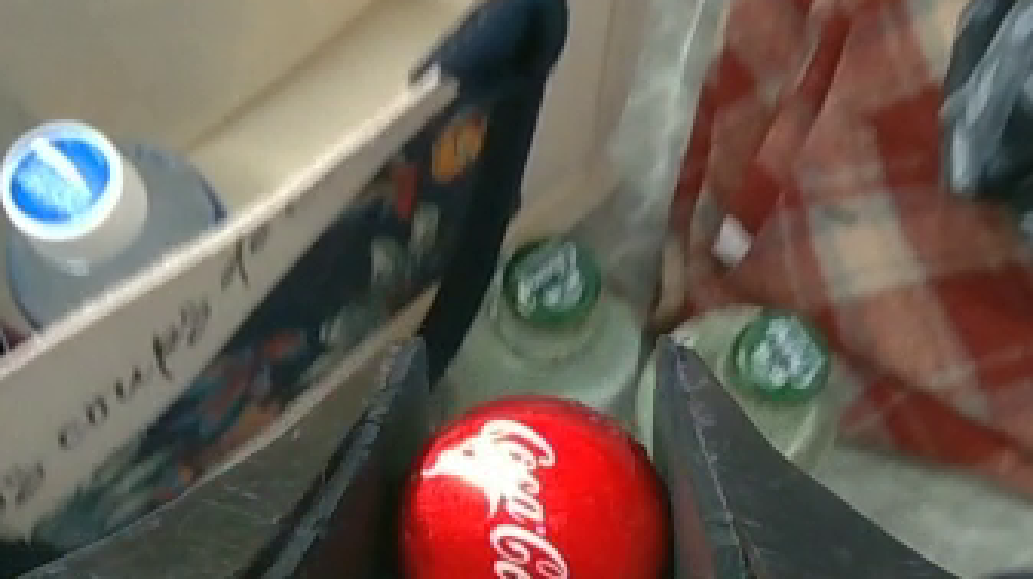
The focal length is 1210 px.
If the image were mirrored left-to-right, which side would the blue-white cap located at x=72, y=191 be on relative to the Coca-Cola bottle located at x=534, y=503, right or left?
right
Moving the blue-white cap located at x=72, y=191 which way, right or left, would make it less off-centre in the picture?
right
